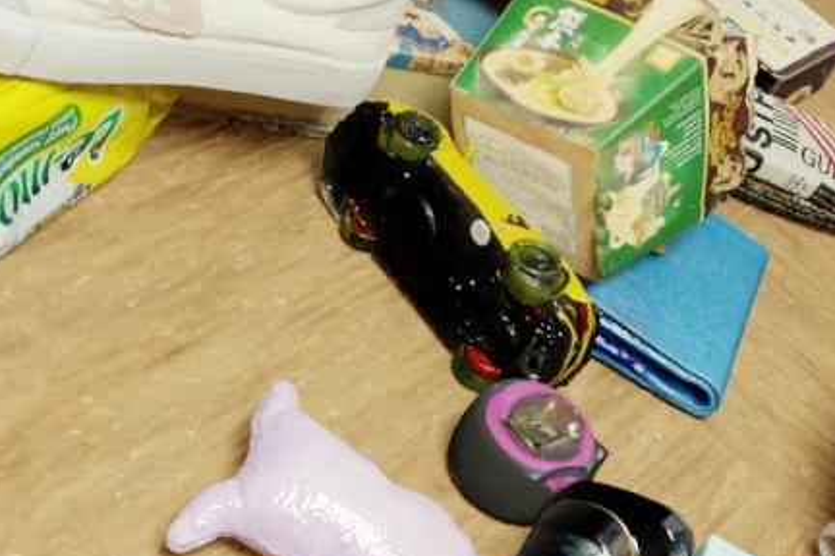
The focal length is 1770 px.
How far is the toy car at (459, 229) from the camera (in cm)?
76.2
